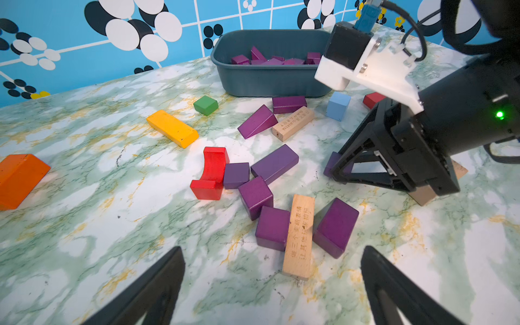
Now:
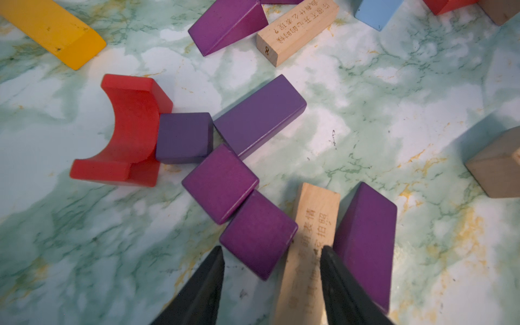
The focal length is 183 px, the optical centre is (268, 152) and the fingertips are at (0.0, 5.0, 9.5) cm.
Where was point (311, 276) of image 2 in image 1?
[302, 240]
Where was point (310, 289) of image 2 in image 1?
[302, 246]
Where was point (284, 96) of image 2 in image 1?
[286, 153]
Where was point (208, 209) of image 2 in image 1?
[248, 204]
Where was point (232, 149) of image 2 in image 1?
[262, 177]
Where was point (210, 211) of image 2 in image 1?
[249, 205]
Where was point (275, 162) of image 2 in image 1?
[283, 188]
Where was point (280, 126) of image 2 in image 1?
[285, 168]
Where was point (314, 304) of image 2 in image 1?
[305, 254]
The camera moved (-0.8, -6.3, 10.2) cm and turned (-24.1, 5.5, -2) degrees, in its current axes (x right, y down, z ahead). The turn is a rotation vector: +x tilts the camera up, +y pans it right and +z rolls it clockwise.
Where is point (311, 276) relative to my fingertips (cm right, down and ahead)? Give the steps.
Match in image 1: (302, 240)
Lens distortion: small
With the camera's turn undone = (302, 240) rotated by (24.1, -5.5, 2) degrees = (280, 157)
Parallax in y = 157 − 276 = -119 px
Pixels from centre = 157 − 152 = 5 px
Depth = (focal length × move down − pixels from centre × move ahead) / parallax = (183 × (-6.3) − 5 × 10.2) / (-119) = (-1152.9 − 51) / (-119) = -1203.9 / (-119) = 10.1 cm
Right of the camera ≈ 2.4 cm
Down from the camera ≈ 6.5 cm
From the fingertips = (right, down, depth) − fingertips = (2.4, 6.5, 10.1) − (0.0, 5.0, 9.5) = (2.4, 1.5, 0.6) cm
Would the fingertips close on that exact spot? maybe
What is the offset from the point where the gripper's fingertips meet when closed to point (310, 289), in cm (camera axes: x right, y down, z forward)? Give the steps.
Match in image 1: (302, 246)
Lens distortion: small
With the camera's turn undone = (302, 246) rotated by (24.1, -5.5, 2) degrees = (280, 162)
Parallax in y = 162 − 289 = -127 px
Pixels from centre = 162 − 152 = 10 px
Depth = (focal length × move down − pixels from centre × move ahead) / parallax = (183 × (-6.3) − 10 × 10.2) / (-127) = (-1152.9 − 102) / (-127) = -1254.9 / (-127) = 9.9 cm
Right of the camera ≈ 2.2 cm
Down from the camera ≈ 6.9 cm
From the fingertips = (right, down, depth) − fingertips = (2.2, 6.9, 9.9) − (0.0, 5.0, 9.5) = (2.2, 1.9, 0.4) cm
Would the fingertips close on that exact spot? no
